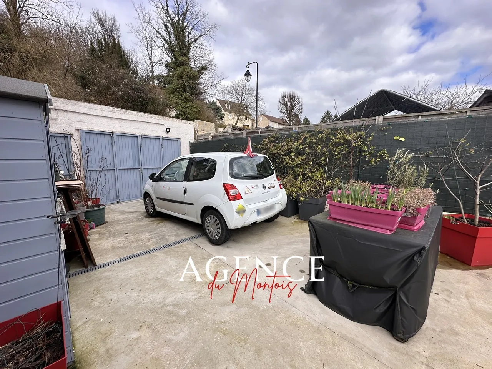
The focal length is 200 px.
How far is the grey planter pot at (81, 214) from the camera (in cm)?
393.8
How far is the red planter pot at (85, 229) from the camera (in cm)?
392.0
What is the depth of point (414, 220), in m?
1.81
